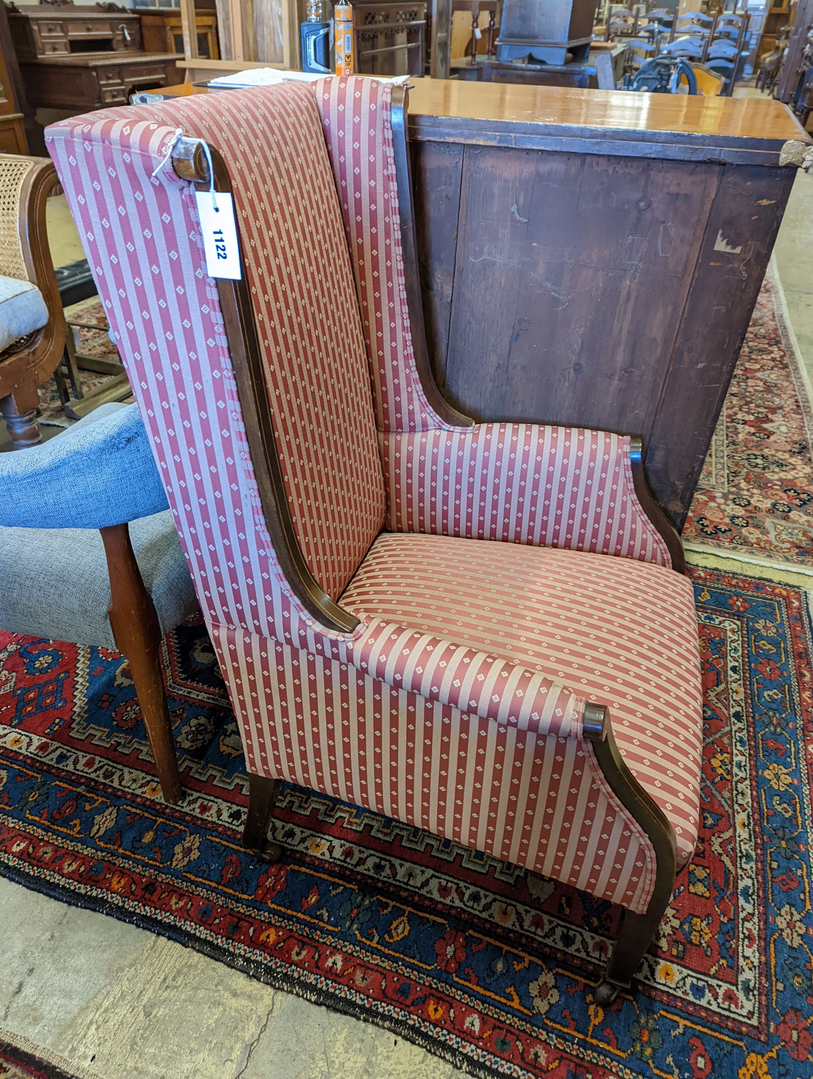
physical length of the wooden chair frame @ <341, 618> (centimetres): 110.8
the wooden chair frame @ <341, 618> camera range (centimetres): 109.9
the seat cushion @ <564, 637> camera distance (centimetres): 125.4
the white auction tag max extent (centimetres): 9.0
